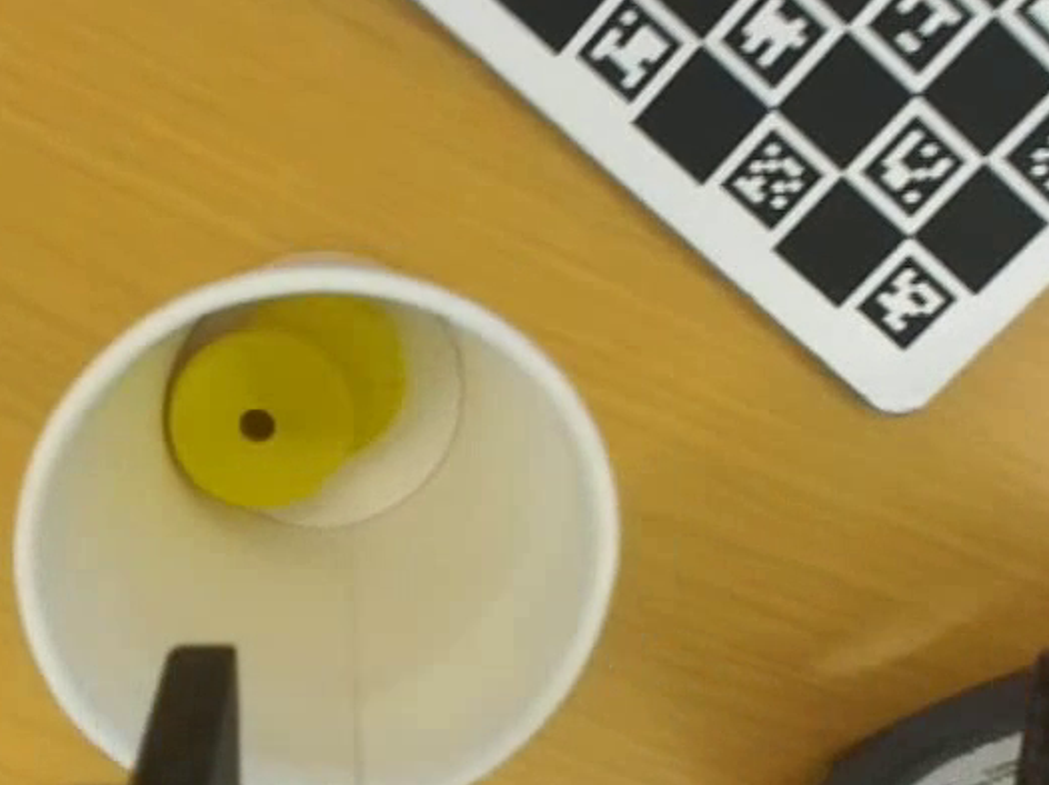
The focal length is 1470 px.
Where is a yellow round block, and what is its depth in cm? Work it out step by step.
Pixel: (260, 396)
Opposite edges: (261, 326), (261, 508)
Apparent size = 508 − 326 = 182 px
Physical size ≈ 4.0 cm
Distance = focal length × physical size ÷ apparent size = 1470 × 4.0 ÷ 182 = 32.3 cm
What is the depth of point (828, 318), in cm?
31.2
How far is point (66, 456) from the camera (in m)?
0.219
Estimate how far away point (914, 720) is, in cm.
34.5
